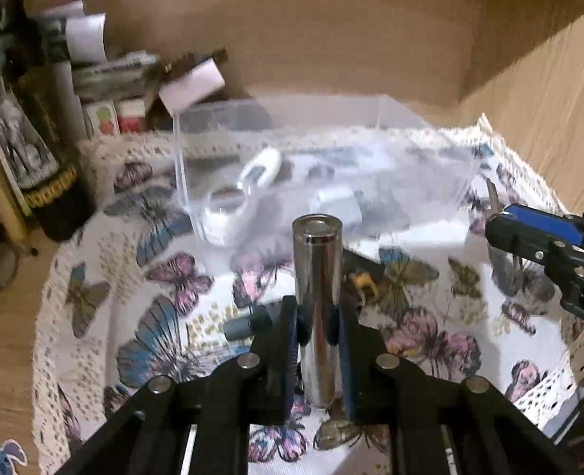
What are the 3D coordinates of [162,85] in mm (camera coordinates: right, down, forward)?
(-146, -162, 266)

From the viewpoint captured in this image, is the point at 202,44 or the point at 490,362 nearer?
the point at 490,362

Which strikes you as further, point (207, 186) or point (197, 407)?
point (207, 186)

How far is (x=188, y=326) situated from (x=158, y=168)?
181mm

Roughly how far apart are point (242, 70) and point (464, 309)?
0.379 meters

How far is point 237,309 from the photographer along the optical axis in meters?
0.193

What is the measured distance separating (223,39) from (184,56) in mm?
70

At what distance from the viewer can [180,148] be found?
20.0cm

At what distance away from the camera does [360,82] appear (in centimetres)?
39.6

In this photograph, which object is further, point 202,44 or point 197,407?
point 202,44

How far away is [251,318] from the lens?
0.170 m

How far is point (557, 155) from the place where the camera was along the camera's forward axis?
27.3 cm

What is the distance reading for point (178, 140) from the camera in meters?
0.208

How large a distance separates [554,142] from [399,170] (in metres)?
0.315

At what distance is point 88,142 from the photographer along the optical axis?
23.2 centimetres

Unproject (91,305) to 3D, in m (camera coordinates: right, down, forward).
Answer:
(-0.154, 0.052, 0.180)

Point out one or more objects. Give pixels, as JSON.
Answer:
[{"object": "wooden desk", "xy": [10, 305]}]

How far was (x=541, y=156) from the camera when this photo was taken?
0.301 meters
